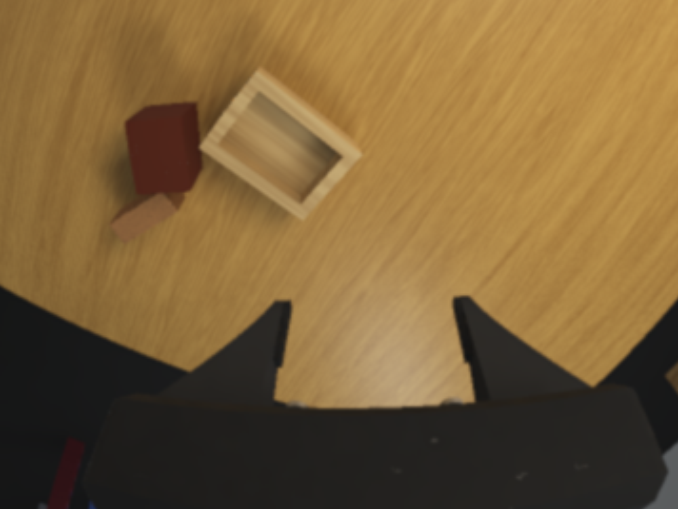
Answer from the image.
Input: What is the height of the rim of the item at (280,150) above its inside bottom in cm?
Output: 1.6
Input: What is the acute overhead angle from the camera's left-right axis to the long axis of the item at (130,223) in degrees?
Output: 27
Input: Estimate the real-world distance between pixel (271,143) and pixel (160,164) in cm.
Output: 7.7
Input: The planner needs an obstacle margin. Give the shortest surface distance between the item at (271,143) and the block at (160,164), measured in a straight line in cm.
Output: 0.5
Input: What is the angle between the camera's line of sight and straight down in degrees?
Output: 33
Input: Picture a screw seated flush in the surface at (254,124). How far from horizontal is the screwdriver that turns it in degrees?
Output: 90
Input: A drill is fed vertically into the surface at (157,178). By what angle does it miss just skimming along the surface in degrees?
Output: 90
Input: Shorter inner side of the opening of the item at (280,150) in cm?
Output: 4.5
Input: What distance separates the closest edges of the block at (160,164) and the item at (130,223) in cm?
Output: 0.4
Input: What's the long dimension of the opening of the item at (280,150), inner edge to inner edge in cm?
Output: 7.0
